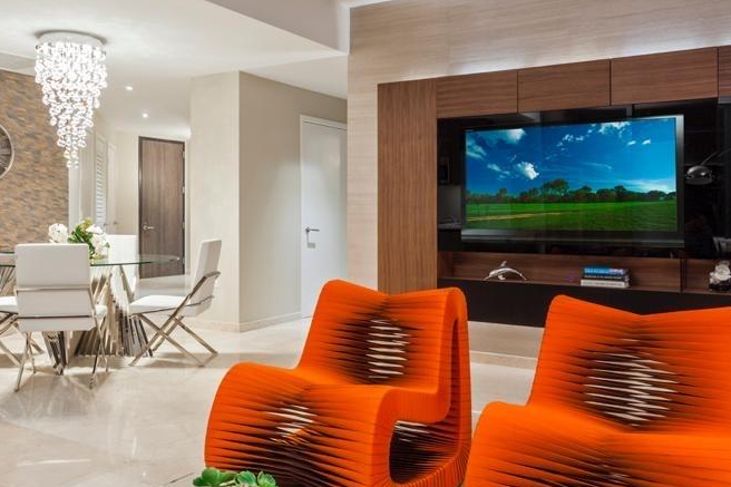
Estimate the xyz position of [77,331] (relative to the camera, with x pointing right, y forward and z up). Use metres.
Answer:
(-2.04, 4.83, -0.62)

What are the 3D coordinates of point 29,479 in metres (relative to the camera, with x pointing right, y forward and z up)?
(-1.40, 2.86, -0.99)

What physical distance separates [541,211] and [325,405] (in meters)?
2.73

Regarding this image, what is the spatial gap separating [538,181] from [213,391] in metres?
2.56

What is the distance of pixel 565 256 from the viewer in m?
4.72

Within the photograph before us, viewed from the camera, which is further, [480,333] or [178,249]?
[178,249]

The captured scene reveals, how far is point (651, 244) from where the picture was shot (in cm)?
424

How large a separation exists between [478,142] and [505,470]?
10.6 ft

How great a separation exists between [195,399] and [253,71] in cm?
348

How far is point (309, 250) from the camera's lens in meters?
7.36

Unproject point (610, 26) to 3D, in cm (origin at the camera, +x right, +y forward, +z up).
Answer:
(162, 451, 144)

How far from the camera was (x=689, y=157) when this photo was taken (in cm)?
413

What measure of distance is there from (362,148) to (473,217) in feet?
3.85

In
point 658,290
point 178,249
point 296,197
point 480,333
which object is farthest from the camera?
point 178,249

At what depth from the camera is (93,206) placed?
30.4ft

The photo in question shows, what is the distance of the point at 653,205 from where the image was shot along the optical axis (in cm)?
424

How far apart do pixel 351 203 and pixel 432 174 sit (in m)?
0.84

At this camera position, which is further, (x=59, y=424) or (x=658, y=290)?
(x=658, y=290)

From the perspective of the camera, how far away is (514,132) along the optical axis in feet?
15.6

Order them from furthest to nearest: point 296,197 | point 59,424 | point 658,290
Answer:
point 296,197, point 658,290, point 59,424

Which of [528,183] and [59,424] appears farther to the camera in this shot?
[528,183]

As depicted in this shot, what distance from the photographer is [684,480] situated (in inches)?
70.0

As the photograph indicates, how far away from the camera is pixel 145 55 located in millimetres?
5729
